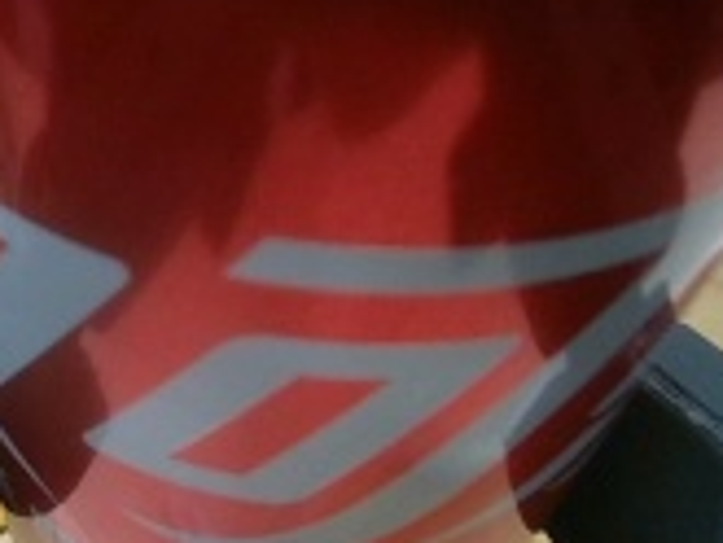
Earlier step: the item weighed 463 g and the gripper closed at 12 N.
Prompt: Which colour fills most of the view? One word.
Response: Red

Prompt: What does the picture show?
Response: It is a blurry close-up of a shiny red surface with grey angular markings, with a dark object at the lower right.

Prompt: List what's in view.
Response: A red surface with grey markings, a dark boxy object and bits of a pale tan background.

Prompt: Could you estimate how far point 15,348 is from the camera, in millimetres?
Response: The distance between the lens and point 15,348 is 58 millimeters.

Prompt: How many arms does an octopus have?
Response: An octopus has eight arms.

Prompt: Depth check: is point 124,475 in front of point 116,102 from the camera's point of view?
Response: no

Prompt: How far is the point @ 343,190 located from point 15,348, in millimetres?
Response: The actual distance between the point @ 343,190 and point 15,348 is close to 27 millimeters.

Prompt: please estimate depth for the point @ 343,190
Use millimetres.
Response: Relative to the camera, the point @ 343,190 sits at a depth of 44 millimeters.

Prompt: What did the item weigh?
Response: The item weighed 463 g.

